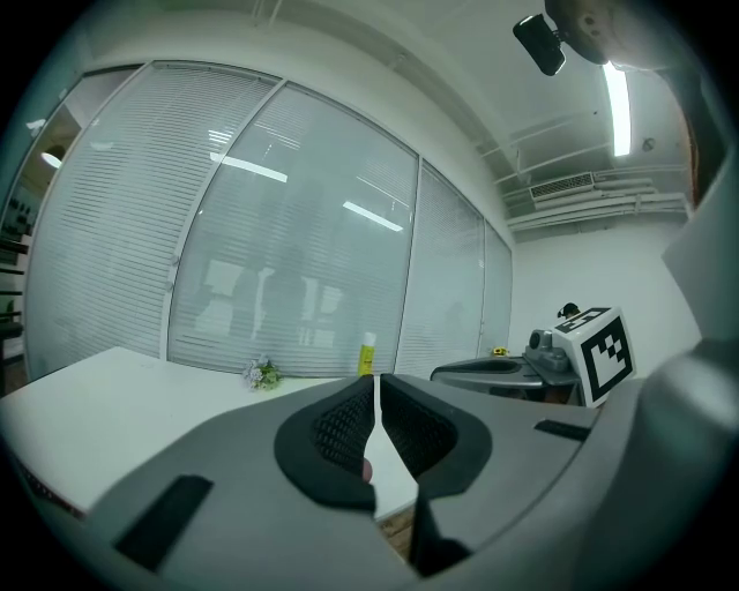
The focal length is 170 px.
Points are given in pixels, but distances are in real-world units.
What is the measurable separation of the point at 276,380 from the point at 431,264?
1.088m

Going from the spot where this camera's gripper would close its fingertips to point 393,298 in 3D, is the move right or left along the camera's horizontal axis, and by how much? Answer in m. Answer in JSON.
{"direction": "right", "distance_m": 0.116}

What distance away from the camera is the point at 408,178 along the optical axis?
106.1 centimetres

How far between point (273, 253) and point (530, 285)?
3056 millimetres

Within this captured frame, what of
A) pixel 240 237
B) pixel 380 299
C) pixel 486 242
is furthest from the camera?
pixel 486 242

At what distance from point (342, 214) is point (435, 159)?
3.862ft

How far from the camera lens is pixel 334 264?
0.781m

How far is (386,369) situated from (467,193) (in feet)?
5.972

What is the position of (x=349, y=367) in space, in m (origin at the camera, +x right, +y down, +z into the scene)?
(-0.105, 0.363, 0.809)

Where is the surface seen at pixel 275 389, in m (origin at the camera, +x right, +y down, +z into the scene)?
(-0.333, 0.336, 0.519)

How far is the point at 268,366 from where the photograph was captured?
1.798 feet

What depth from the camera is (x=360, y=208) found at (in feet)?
2.818

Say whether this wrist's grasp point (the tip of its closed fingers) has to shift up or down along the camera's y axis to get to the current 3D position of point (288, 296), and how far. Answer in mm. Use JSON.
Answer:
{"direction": "up", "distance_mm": 43}

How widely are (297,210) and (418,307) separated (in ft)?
2.796

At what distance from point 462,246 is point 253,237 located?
4.930 feet

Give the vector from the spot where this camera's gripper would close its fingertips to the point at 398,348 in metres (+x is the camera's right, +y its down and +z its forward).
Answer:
(0.152, 0.258, 0.851)

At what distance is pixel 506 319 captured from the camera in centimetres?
200.7

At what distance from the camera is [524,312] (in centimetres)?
200.7

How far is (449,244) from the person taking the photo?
4.216 ft

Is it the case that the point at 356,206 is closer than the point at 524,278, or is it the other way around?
the point at 356,206

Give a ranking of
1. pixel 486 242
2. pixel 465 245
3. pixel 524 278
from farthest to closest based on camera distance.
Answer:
pixel 524 278 → pixel 486 242 → pixel 465 245

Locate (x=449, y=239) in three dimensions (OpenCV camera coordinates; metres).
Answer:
(0.628, -0.431, 1.287)

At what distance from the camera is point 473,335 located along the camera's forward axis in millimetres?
1470

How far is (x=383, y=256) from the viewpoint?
92.9cm

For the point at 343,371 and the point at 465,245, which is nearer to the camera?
the point at 343,371

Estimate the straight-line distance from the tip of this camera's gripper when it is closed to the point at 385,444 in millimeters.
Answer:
485

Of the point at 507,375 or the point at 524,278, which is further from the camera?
the point at 524,278
